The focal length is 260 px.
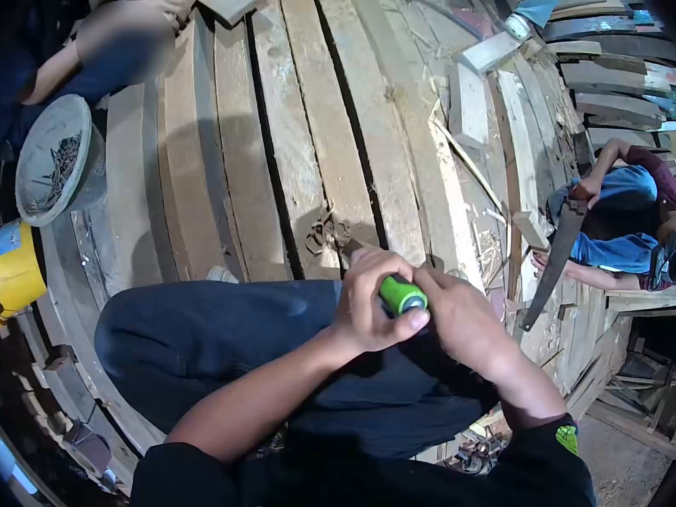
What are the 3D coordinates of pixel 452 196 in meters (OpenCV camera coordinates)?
(0.283, -0.141, 0.588)

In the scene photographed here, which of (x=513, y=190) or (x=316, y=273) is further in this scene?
(x=513, y=190)

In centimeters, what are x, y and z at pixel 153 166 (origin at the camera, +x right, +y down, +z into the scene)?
(-39.8, -19.1, 43.5)

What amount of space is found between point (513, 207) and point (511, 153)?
0.164 m

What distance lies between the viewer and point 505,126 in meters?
0.610

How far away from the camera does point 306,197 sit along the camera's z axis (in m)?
0.448

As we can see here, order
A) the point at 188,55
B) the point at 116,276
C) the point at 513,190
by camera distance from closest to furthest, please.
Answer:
the point at 188,55, the point at 116,276, the point at 513,190

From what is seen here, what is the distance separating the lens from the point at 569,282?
0.770 metres

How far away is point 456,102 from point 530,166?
12.72 inches

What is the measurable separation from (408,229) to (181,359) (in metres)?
0.425

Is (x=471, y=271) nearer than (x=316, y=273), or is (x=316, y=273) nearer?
(x=316, y=273)

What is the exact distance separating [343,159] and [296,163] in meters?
0.084

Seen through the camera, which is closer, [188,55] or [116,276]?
[188,55]

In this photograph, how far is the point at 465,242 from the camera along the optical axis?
0.612 m

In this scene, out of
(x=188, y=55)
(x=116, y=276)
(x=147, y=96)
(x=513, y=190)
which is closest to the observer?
(x=188, y=55)

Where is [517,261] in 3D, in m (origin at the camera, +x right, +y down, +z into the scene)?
(0.544, 0.022, 0.655)

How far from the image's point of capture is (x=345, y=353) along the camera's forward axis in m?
0.264

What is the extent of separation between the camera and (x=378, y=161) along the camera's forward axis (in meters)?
0.455

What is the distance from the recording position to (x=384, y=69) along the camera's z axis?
434mm

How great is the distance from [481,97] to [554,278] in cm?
53.6

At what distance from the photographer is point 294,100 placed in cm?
41.8

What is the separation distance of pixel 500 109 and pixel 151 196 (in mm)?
984

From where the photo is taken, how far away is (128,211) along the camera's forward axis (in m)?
0.393
